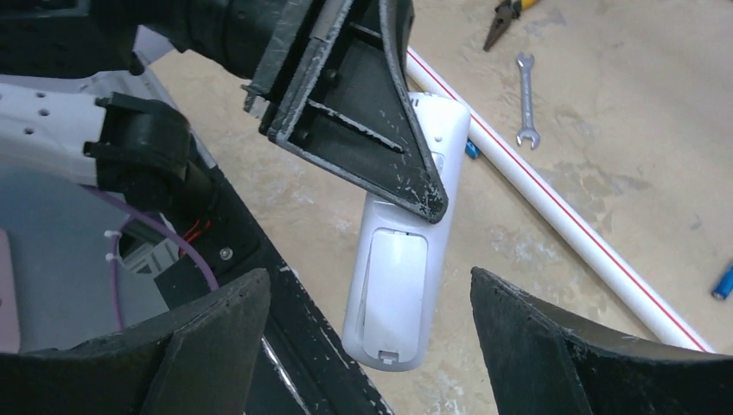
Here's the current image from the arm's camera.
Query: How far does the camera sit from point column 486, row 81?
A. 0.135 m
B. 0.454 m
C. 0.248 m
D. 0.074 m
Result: B
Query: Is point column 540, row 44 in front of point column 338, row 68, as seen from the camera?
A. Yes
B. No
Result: B
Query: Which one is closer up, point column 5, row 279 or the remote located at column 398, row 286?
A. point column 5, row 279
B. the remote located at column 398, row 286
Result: B
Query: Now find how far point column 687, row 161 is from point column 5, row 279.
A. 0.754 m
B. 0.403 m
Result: A
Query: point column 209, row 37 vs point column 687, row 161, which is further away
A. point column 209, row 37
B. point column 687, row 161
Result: B
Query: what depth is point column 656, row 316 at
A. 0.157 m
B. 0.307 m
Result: B
